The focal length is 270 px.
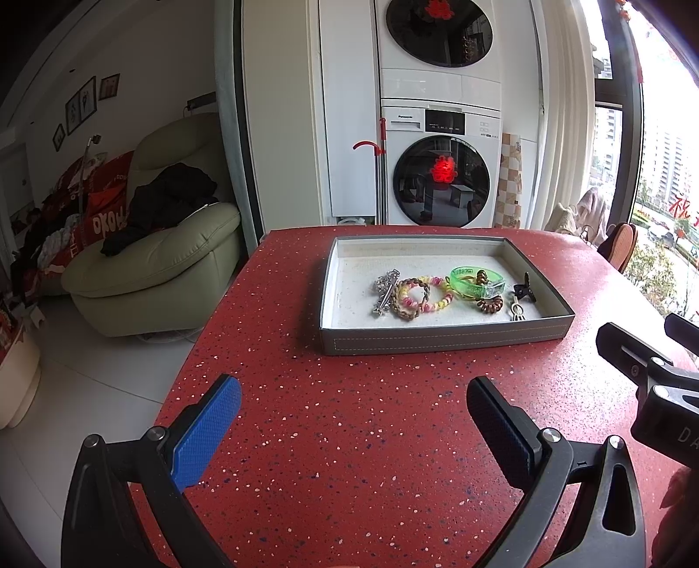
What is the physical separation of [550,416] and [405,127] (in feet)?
4.055

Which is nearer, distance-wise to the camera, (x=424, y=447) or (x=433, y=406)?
(x=424, y=447)

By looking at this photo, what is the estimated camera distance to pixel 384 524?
134 millimetres

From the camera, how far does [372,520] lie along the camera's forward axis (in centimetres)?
13.7

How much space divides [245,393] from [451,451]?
0.623 ft

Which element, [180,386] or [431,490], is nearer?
[431,490]

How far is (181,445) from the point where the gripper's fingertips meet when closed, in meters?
0.088

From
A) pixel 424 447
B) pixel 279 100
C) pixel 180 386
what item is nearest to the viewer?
pixel 424 447

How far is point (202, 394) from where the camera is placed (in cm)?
23.1

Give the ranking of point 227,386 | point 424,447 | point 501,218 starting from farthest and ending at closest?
1. point 501,218
2. point 424,447
3. point 227,386

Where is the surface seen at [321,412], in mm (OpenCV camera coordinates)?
(-26, 97, 215)

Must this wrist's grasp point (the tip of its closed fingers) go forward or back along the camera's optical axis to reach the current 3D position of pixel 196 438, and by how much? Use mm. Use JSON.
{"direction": "back", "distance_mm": 64}

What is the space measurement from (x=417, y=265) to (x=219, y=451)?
0.350m

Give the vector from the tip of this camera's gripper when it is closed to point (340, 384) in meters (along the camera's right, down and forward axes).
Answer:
(-0.011, 0.043, 0.107)

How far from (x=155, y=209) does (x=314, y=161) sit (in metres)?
0.711

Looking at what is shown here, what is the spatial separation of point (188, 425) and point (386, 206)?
4.174ft

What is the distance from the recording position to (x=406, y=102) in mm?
961

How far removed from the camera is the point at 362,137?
1.110 meters

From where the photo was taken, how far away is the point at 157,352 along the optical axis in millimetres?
1012

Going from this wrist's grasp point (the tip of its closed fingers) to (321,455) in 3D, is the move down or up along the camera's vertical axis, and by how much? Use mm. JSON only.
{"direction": "down", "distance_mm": 86}

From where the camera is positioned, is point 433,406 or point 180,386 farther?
point 180,386

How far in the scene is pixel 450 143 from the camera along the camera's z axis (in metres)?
1.061

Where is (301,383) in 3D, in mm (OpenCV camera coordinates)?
(-47, 79, 241)

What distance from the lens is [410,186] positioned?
47.62 inches

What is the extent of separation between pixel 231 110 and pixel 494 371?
3.785 ft

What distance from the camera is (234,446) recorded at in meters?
0.186

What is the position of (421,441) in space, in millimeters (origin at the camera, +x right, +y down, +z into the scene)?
(54, 112, 186)
